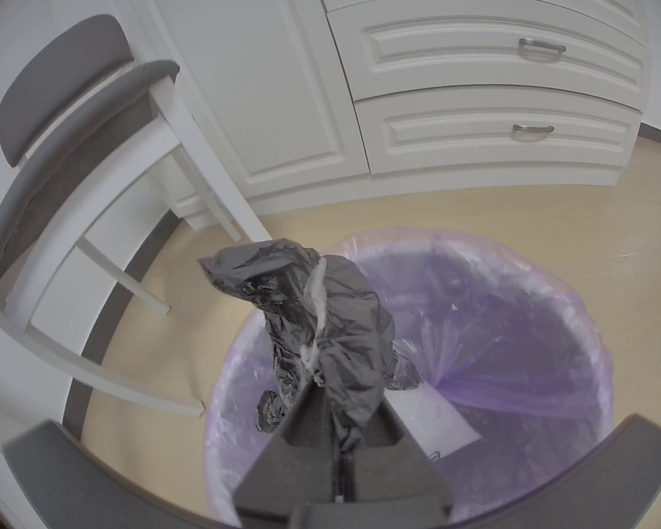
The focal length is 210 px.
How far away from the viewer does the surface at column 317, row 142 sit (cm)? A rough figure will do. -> 46 centimeters
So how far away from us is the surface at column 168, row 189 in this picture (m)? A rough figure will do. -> 0.65 meters
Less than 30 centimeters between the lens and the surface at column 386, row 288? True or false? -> true
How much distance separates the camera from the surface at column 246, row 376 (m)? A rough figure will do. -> 0.13 meters
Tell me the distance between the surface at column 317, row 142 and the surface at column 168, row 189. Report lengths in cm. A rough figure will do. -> 61 centimeters
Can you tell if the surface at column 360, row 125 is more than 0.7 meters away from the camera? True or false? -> false
